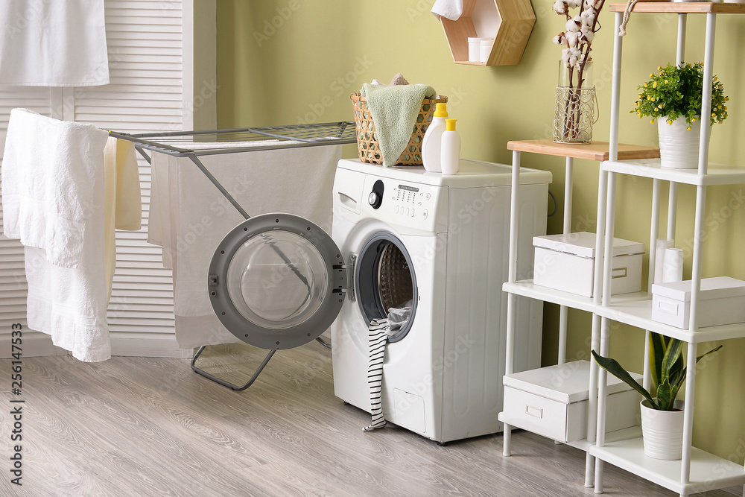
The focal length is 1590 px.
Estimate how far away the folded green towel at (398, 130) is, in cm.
499.9
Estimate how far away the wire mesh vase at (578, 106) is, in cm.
453.8
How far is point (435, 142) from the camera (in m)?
4.874
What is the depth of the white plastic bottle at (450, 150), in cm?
475.7
